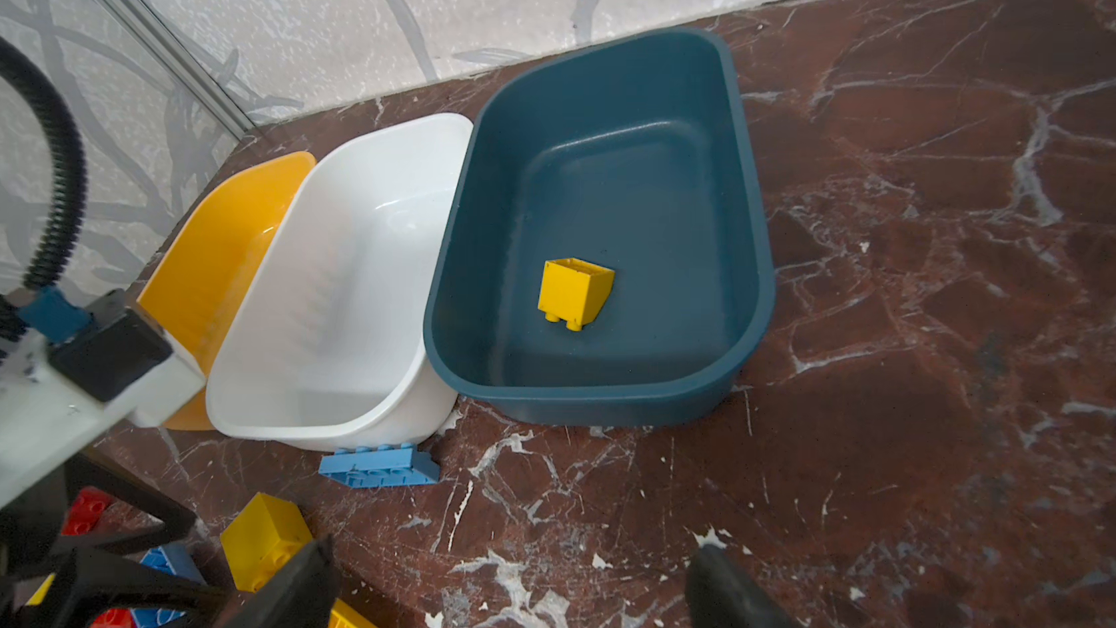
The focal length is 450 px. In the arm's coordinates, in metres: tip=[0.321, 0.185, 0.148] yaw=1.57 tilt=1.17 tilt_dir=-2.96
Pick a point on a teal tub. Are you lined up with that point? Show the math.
Teal tub: at (606, 403)
Where the gripper would land if lowered straight down: (626, 623)
Offset right in the image ≈ 0.016 m (measured parallel to the ground, though from here the point appears left of the landing spot)
Offset up in the image ≈ 0.065 m
Image right, in the arm's axes = (cos(yaw), sin(yaw)) = (cos(1.57), sin(1.57)) = (0.001, 1.000)
Image up, in the arm's axes = (-sin(yaw), cos(yaw)) = (-1.000, 0.001)
Move = offset right * image right + offset up * image up = 0.016 * (0.001, 1.000) + 0.065 * (-1.000, 0.001) = (-0.065, 0.016) m
New position = tip + move = (0.321, 0.185) + (-0.065, 0.016) = (0.256, 0.201) m
Distance to move = sqrt((-0.065)^2 + 0.016^2) = 0.067 m
Lined up (within 0.02 m)? 0.067 >= 0.02, so no
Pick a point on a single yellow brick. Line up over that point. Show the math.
Single yellow brick: at (575, 291)
Where the gripper would land if lowered straight down: (626, 623)
Offset right in the image ≈ 0.004 m
Offset up in the image ≈ 0.147 m
Image right, in the arm's axes = (cos(yaw), sin(yaw)) = (cos(1.57), sin(1.57)) = (0.001, 1.000)
Image up, in the arm's axes = (-sin(yaw), cos(yaw)) = (-1.000, 0.001)
Move = offset right * image right + offset up * image up = 0.004 * (0.001, 1.000) + 0.147 * (-1.000, 0.001) = (-0.147, 0.004) m
New position = tip + move = (0.321, 0.185) + (-0.147, 0.004) = (0.174, 0.189) m
Distance to move = sqrt((-0.147)^2 + 0.004^2) = 0.147 m
Already lined up (within 0.02 m)? 0.147 >= 0.02, so no
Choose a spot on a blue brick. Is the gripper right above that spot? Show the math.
Blue brick: at (379, 468)
Where the gripper would land if lowered straight down: (626, 623)
Offset right in the image ≈ -0.117 m
Offset up in the image ≈ 0.070 m
Image right, in the arm's axes = (cos(yaw), sin(yaw)) = (cos(1.57), sin(1.57)) = (0.001, 1.000)
Image up, in the arm's axes = (-sin(yaw), cos(yaw)) = (-1.000, 0.001)
Move = offset right * image right + offset up * image up = -0.117 * (0.001, 1.000) + 0.070 * (-1.000, 0.001) = (-0.070, -0.117) m
New position = tip + move = (0.321, 0.185) + (-0.070, -0.117) = (0.251, 0.068) m
Distance to move = sqrt((-0.070)^2 + (-0.117)^2) = 0.136 m
Lined up (within 0.02 m)? 0.136 >= 0.02, so no
